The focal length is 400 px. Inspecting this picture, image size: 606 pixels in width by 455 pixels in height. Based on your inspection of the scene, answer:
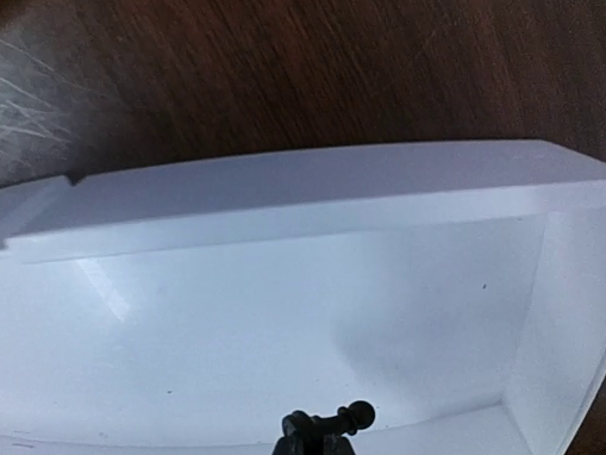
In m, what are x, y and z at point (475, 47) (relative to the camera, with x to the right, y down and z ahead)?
(0.044, -0.047, 0.090)

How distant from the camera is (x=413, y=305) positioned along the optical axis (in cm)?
11.4

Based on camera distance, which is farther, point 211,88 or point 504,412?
point 504,412

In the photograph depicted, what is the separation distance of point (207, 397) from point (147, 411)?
2.4 centimetres

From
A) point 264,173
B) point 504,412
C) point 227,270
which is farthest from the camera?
point 504,412

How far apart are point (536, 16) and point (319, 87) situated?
6.4 centimetres

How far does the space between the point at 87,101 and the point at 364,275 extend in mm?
86

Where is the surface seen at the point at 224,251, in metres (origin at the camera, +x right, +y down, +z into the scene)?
(-0.020, 0.006, 0.103)

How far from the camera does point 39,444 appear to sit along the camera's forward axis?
0.126 meters

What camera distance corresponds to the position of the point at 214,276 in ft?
0.345

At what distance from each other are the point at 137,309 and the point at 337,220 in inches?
2.93

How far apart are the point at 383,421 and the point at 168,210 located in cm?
11.3

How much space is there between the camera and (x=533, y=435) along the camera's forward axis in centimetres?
11.2

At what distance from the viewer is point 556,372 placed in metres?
0.102

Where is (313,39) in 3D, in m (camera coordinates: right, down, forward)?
(0.002, -0.044, 0.088)

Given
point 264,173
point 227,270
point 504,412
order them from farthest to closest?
1. point 504,412
2. point 227,270
3. point 264,173

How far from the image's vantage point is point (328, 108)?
9.4cm

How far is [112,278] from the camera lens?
10.3 centimetres

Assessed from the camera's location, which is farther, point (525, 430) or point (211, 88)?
point (525, 430)

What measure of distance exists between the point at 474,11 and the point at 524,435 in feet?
0.456

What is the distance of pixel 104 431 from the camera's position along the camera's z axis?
0.126m

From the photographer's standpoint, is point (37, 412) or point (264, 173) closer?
point (264, 173)

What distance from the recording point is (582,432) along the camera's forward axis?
0.166 m
